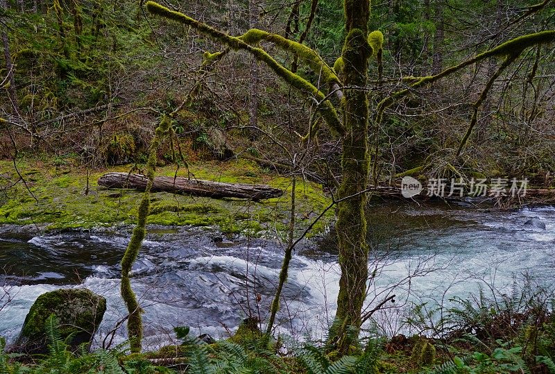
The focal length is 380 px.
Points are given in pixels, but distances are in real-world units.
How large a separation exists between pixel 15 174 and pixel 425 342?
1326 centimetres

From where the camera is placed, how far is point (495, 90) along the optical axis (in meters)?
5.30

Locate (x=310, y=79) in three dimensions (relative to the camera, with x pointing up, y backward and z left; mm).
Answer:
(3924, -13789, -1203)

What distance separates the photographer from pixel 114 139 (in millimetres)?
13898

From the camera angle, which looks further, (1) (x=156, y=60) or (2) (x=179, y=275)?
(1) (x=156, y=60)

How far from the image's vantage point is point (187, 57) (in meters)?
7.65

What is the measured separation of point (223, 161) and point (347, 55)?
11177 millimetres

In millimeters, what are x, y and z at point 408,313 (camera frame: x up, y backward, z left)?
(-2009, -5980, -2070)

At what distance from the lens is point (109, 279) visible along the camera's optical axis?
713 centimetres

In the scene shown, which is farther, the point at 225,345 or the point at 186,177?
the point at 186,177

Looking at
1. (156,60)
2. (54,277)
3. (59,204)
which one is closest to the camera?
(54,277)

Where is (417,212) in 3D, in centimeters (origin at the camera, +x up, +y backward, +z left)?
(-84, -1241, -462)

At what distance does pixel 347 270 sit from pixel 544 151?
794 cm

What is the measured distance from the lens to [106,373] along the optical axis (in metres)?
2.12

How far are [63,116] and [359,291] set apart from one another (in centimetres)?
361

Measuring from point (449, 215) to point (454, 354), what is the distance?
942cm

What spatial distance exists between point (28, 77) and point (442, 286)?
17448 mm

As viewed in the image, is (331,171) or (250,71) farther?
(250,71)

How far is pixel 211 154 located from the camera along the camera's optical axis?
16.0 meters

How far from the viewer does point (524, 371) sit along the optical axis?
2.28 metres

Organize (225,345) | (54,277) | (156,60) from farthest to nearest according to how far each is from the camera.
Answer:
1. (156,60)
2. (54,277)
3. (225,345)

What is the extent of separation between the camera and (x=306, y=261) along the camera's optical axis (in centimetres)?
853

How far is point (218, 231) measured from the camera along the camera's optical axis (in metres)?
9.60
